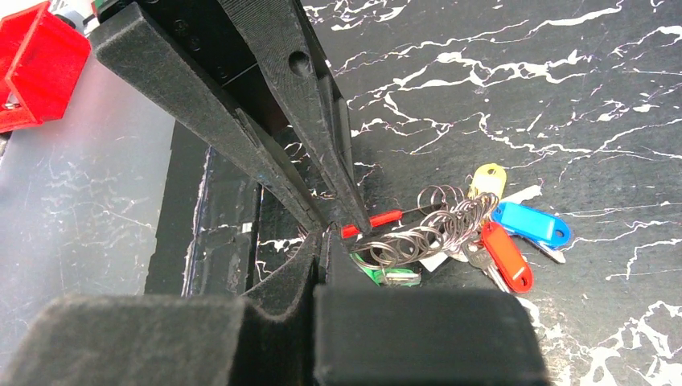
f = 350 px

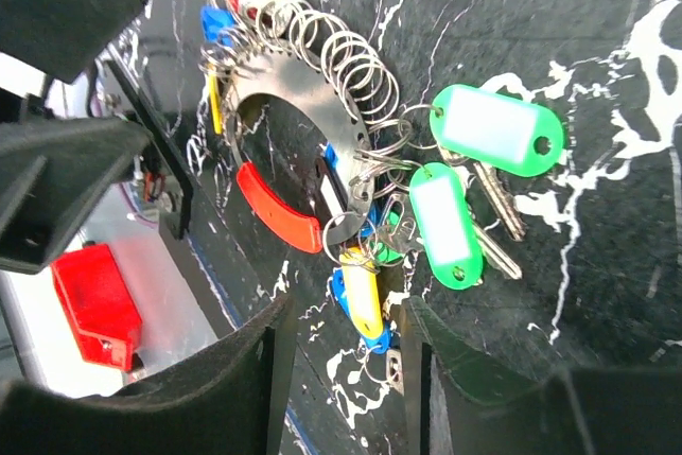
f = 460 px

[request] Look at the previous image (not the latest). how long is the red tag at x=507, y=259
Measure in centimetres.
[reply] 4.9
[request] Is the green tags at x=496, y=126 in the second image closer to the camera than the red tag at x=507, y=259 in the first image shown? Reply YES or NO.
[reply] YES
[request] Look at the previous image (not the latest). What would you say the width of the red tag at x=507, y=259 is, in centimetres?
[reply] 1.7
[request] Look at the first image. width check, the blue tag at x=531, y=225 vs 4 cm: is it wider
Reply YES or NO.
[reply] NO
